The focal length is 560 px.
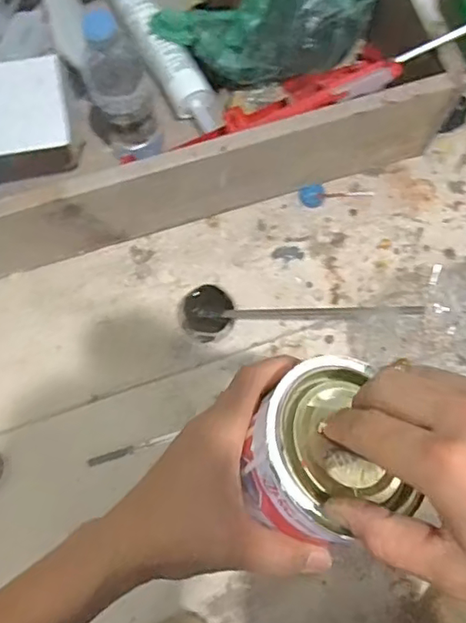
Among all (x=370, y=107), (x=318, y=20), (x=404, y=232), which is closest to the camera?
(x=370, y=107)

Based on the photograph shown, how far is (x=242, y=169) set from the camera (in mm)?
591

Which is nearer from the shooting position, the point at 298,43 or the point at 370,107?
the point at 370,107

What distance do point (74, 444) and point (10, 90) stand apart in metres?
0.387

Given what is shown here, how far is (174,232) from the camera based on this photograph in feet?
2.236

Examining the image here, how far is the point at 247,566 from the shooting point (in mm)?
318

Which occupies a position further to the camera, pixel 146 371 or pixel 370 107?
pixel 146 371

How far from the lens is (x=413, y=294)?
66.5 centimetres

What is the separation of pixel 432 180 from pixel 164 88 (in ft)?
1.154

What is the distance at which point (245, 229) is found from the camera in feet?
2.250

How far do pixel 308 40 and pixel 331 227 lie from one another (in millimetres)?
220

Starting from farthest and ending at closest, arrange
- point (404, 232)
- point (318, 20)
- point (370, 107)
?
point (404, 232) → point (318, 20) → point (370, 107)

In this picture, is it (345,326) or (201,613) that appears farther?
(345,326)

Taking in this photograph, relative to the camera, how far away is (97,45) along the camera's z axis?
0.499 metres

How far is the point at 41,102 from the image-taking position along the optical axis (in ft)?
1.839

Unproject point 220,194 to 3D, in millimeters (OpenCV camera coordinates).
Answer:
(-15, -137, 647)

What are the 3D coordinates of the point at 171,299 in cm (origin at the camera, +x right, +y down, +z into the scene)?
(-7.4, -1.4, 66.5)

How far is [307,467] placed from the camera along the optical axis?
0.999 feet

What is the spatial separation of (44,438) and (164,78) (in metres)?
0.441

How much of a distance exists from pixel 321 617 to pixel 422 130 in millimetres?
530

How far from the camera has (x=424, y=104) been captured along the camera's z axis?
0.567 metres

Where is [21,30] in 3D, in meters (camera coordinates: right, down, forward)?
(-0.261, -0.347, 0.665)

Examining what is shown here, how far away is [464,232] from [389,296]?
0.124 meters
